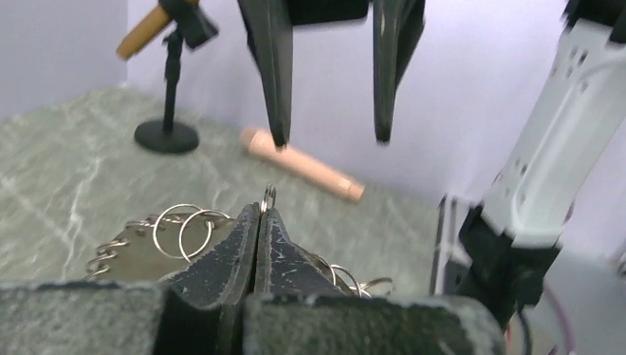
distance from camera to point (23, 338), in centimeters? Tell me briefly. 3.0 cm from the camera.
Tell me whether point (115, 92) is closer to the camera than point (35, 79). no
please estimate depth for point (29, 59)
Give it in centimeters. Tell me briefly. It's about 63.3 cm away.
